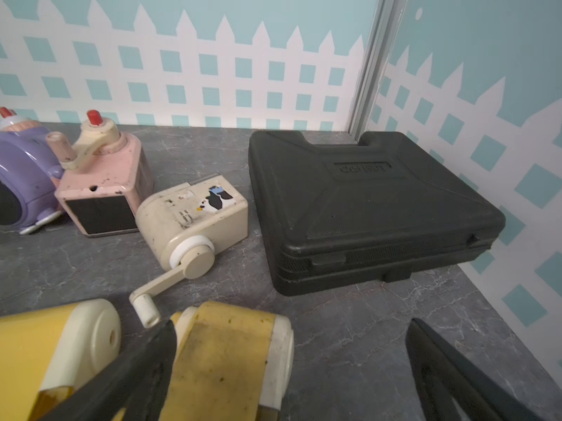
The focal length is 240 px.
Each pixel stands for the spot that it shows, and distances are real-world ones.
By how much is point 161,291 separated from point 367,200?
188mm

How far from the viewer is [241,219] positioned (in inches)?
9.16

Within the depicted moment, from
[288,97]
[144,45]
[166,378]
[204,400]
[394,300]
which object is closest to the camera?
[166,378]

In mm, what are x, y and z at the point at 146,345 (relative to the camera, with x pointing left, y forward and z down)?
(43, 78, 40)

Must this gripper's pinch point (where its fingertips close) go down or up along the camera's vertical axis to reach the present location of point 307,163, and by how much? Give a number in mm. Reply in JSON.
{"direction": "up", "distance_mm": 98}

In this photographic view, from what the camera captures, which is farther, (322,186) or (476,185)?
(476,185)

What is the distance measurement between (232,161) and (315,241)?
0.805 feet

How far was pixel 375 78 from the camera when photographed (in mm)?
458

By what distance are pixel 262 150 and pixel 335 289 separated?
0.160 metres

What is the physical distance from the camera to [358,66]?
48.4cm

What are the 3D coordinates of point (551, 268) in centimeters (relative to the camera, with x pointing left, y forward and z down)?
(-26.4, 21.7, 5.3)

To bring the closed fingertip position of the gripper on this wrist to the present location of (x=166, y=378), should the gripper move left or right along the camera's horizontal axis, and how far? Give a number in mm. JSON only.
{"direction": "left", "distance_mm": 48}

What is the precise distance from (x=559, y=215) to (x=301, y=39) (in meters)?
0.446

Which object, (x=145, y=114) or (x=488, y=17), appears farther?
(x=145, y=114)

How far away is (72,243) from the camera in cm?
23.4

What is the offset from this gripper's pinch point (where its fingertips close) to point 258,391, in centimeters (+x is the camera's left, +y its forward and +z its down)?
(1.6, 2.3, 3.4)

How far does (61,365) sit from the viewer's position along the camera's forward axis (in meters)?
0.123

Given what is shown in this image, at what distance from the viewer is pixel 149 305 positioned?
0.550 ft

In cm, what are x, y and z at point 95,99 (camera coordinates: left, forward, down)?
(33.2, 43.8, -18.6)

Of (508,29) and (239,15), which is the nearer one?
(508,29)

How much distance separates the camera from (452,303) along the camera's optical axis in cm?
22.2

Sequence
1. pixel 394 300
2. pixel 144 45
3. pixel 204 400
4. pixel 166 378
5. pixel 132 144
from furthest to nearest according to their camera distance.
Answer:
pixel 144 45 → pixel 132 144 → pixel 394 300 → pixel 204 400 → pixel 166 378

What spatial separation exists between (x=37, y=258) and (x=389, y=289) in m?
0.322

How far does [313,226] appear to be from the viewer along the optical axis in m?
0.186

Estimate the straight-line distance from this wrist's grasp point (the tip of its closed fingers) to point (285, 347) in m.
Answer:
0.048

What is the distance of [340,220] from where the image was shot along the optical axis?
19.4 centimetres

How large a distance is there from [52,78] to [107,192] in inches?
14.35
